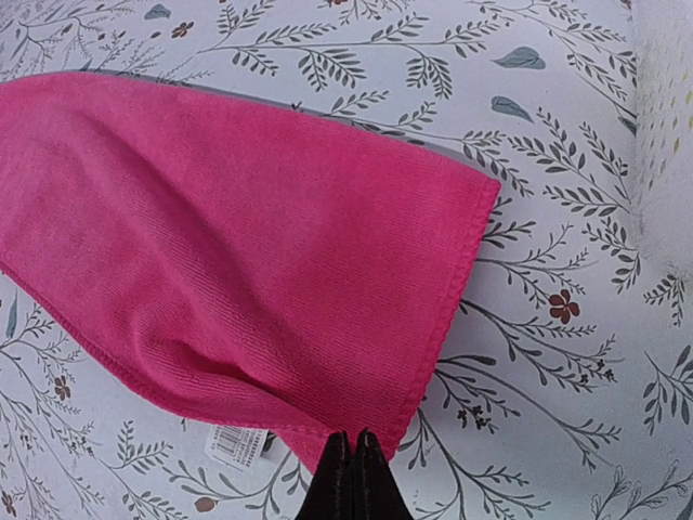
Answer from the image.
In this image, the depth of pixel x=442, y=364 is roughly 5.4 inches.
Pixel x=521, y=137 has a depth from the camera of 6.2 inches.
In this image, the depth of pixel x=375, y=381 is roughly 5.3 inches.
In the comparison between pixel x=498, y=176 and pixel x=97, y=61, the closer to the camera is pixel x=498, y=176.
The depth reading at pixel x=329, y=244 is 5.8 inches.
